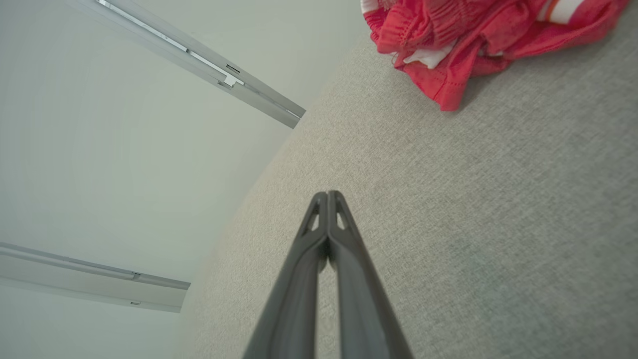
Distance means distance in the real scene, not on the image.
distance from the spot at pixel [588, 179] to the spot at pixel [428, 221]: 7.4 centimetres
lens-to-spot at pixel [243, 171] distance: 79.5 centimetres
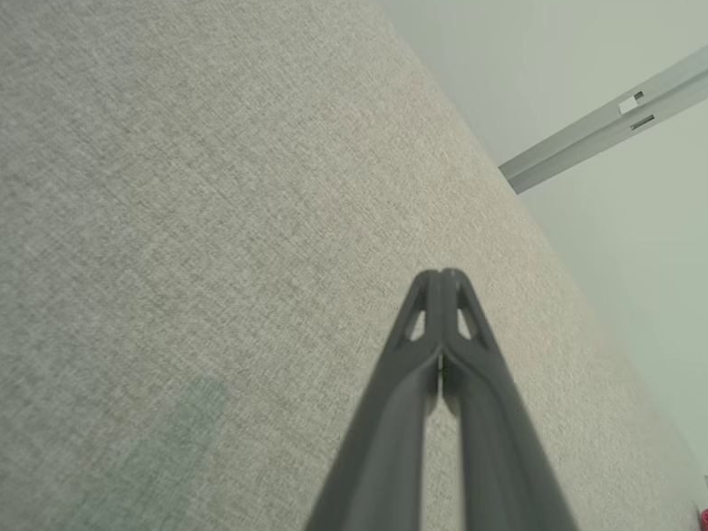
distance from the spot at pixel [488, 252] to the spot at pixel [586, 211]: 51.3 centimetres
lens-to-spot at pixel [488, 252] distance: 28.8 centimetres
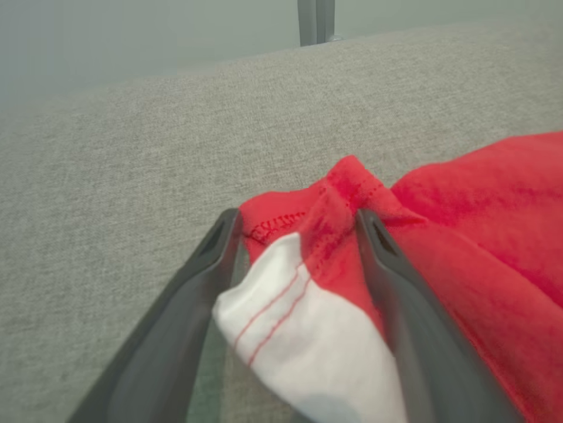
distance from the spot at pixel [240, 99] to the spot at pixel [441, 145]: 10.7 centimetres
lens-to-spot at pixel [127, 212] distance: 11.7 centimetres
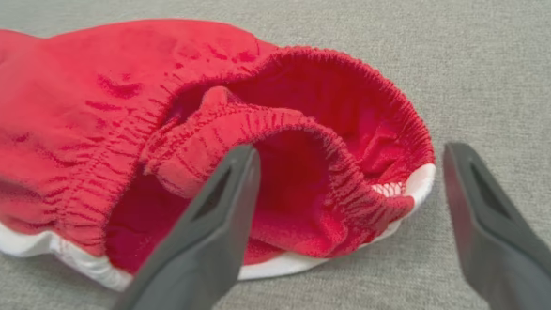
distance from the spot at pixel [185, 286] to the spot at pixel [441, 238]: 12.4 centimetres
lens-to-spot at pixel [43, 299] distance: 19.9 centimetres
